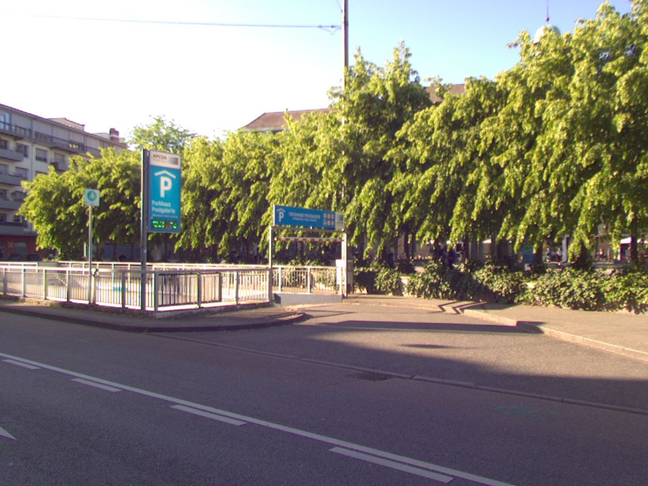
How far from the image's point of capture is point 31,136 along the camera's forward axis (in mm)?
68843

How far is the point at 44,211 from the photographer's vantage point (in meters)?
34.3

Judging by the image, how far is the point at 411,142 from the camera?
19.2 metres

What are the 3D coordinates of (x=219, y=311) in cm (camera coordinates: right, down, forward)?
(-268, 171, 1457)

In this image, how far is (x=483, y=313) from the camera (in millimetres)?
14142

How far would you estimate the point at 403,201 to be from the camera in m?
18.8

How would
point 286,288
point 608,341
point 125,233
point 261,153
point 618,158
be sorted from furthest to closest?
point 125,233, point 261,153, point 286,288, point 618,158, point 608,341

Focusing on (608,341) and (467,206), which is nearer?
(608,341)

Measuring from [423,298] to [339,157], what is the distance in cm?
538

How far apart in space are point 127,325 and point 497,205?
9848 millimetres

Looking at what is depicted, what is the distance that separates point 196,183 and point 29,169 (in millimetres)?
49925

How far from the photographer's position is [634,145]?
522 inches

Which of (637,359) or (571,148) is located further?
(571,148)

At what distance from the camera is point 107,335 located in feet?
38.1

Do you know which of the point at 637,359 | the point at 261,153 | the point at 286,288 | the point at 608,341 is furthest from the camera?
the point at 261,153

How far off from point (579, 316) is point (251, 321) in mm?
7538

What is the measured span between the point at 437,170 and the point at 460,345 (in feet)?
25.6

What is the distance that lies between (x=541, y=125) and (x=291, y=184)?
11172 mm

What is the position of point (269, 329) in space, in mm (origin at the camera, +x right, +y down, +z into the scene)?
(-1179, 1824, 12383)

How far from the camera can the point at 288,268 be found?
81.7 feet

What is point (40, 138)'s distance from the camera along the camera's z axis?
70.3 metres

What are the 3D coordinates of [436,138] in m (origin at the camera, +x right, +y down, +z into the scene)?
(3.22, -2.90, 16.66)

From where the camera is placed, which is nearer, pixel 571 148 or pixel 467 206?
pixel 571 148
